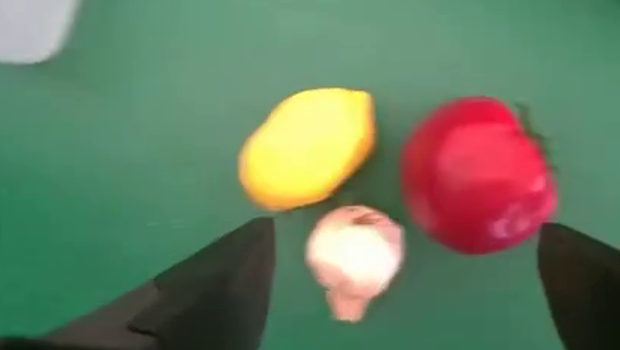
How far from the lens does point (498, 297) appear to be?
0.247 m

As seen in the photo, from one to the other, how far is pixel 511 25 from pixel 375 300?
0.158 meters

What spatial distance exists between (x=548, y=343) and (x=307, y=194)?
0.489ft

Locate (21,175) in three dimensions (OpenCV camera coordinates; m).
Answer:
(-0.154, -0.001, 0.284)

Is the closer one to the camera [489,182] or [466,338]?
[489,182]

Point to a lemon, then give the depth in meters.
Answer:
(307, 147), 0.214 meters

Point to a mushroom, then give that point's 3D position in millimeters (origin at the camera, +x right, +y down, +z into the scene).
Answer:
(353, 255), at (20, 35, 219)

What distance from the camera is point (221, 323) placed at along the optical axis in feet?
0.256

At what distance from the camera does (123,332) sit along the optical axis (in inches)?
2.43

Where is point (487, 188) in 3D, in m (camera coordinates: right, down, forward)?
(0.071, 0.005, 0.189)

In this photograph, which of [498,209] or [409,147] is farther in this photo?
[409,147]

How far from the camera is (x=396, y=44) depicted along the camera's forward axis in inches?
9.73

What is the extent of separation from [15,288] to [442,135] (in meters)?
0.245

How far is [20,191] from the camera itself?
285mm

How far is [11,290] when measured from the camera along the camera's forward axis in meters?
0.290

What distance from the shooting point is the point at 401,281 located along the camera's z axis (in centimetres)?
25.5

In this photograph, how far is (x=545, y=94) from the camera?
0.237 metres

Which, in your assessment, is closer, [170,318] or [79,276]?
[170,318]

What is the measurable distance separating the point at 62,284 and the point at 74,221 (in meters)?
0.035
